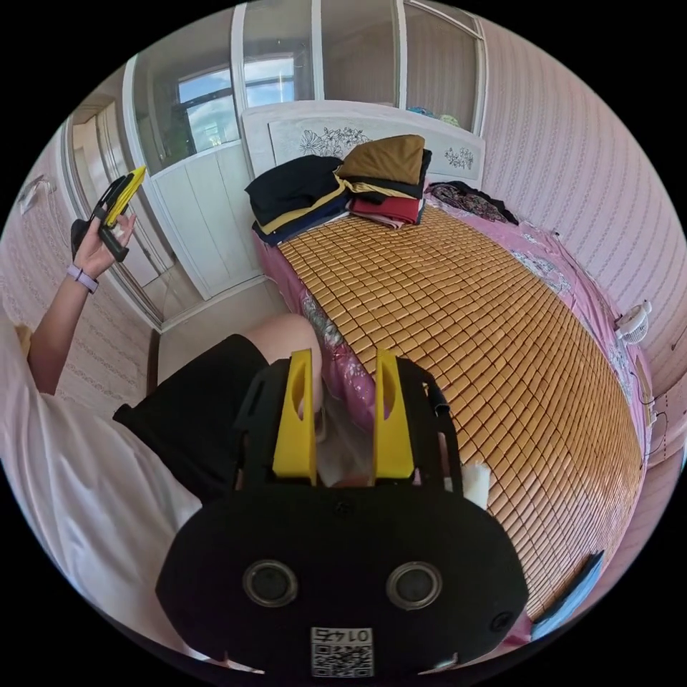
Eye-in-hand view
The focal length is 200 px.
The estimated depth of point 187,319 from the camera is 1021 millimeters.
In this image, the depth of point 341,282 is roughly 478 millimeters.
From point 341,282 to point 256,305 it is 742 millimeters.
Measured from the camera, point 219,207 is 717 millimeters away.
